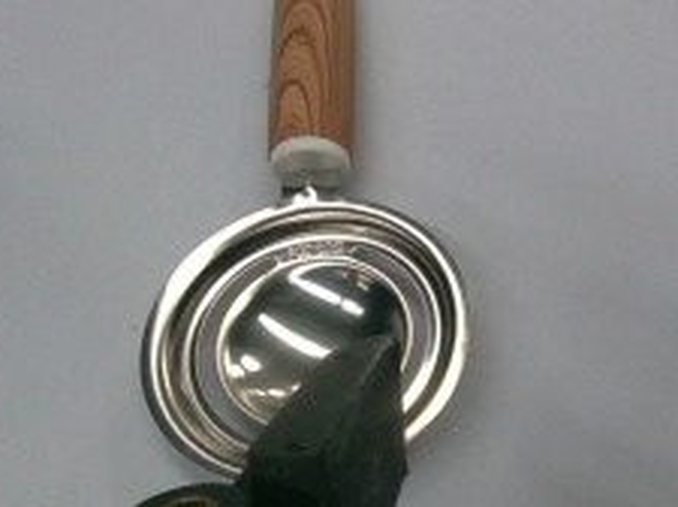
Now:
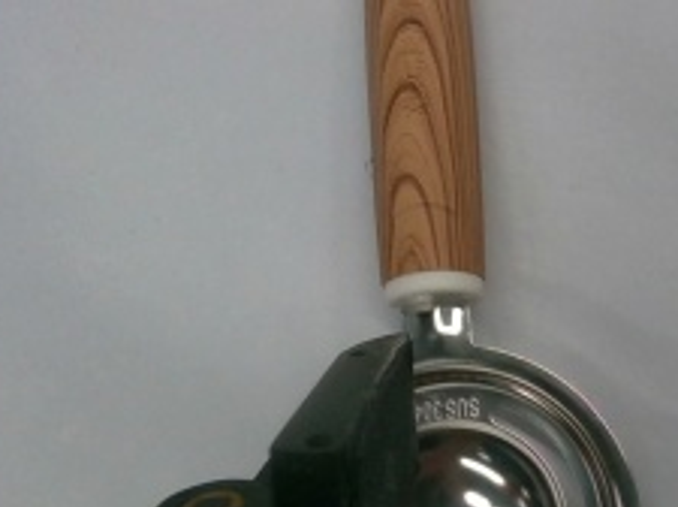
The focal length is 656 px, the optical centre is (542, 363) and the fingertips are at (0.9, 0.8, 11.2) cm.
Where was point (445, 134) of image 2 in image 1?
[325, 57]
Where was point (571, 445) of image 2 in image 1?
[422, 281]
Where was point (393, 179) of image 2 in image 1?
[281, 85]
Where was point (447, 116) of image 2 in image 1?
[327, 49]
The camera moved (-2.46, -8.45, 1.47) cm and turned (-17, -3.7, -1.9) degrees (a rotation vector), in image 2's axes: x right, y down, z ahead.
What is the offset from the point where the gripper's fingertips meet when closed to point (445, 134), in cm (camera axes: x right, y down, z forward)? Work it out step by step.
In image 1: (325, 57)
Lens distortion: small
Corrected for the turn = (325, 57) rotated by (17, 3.7, 1.9) degrees = (346, -226)
Disparity in y = -226 - 134 = -360 px
Pixels from centre = -226 - 363 = -589 px
Depth = (focal length × move down - pixels from centre × move ahead) / disparity = (656 × (-8.45) - (-589) × 1.47) / (-360) = (-5543.2 - (-865.83)) / (-360) = -4677.37 / (-360) = 13.0 cm
Right of the camera = (x - centre x) × depth / focal length = (445 - 542) × 13.0 / 656 = -1.9 cm
Down from the camera = (y - centre y) × depth / focal length = (134 - 363) × 13.0 / 656 = -4.5 cm
Offset = (right, down, depth) - fingertips = (-1.9, -4.5, 13.0) - (0.9, 0.8, 11.2) = (-2.8, -5.3, 1.8) cm
Between the fingers? no
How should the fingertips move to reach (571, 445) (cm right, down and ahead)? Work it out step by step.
In image 1: (422, 281)
Lens distortion: small
Corrected for the turn = (422, 281) rotated by (17, 3.7, 1.9) degrees = (463, 67)
Disparity in y = 67 - 445 = -378 px
Pixels from centre = 67 - 363 = -296 px
Depth = (focal length × move down - pixels from centre × move ahead) / disparity = (656 × (-8.45) - (-296) × 1.47) / (-378) = (-5543.2 - (-435.12)) / (-378) = -5108.08 / (-378) = 13.5 cm
Right of the camera = (x - centre x) × depth / focal length = (571 - 542) × 13.5 / 656 = 0.6 cm
Down from the camera = (y - centre y) × depth / focal length = (445 - 363) × 13.5 / 656 = 1.7 cm
Offset = (right, down, depth) - fingertips = (0.6, 1.7, 13.5) - (0.9, 0.8, 11.2) = (-0.3, 0.9, 2.3) cm
Between the fingers? no
